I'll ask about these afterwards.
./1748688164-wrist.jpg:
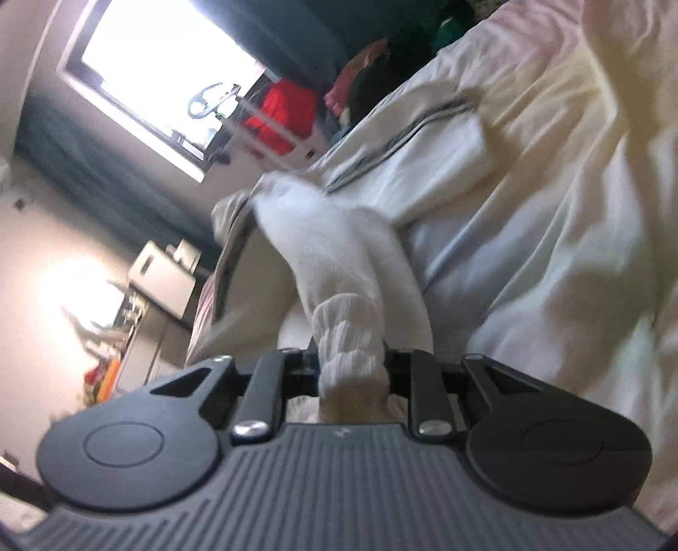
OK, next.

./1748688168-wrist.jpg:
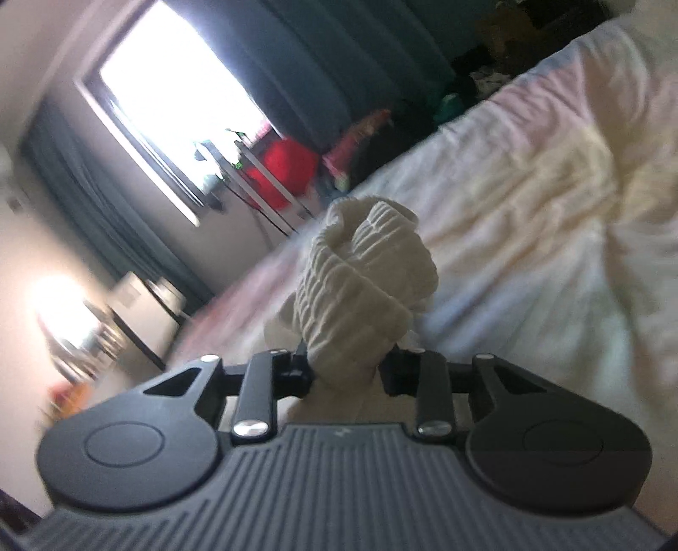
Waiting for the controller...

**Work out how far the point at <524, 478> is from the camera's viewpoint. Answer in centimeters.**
Approx. 3.9 centimetres

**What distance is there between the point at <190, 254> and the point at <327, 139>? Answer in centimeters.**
Approx. 136.5 centimetres

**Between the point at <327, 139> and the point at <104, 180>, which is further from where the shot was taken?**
The point at <104, 180>

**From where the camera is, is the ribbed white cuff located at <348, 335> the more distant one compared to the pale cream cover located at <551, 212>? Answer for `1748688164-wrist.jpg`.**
No

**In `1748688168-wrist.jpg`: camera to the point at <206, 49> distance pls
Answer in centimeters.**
Approx. 149.0 centimetres

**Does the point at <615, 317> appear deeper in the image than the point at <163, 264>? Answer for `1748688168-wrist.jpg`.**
No

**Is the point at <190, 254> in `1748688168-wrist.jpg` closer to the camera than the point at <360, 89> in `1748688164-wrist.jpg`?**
No

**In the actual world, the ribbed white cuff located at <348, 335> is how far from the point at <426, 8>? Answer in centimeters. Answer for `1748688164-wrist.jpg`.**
Approx. 175.8 centimetres

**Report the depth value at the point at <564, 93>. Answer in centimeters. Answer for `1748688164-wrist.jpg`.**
Approx. 22.6 centimetres

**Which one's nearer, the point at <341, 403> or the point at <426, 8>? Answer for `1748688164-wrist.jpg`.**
The point at <341, 403>

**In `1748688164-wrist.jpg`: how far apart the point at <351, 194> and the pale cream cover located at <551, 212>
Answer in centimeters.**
Approx. 32.7 centimetres

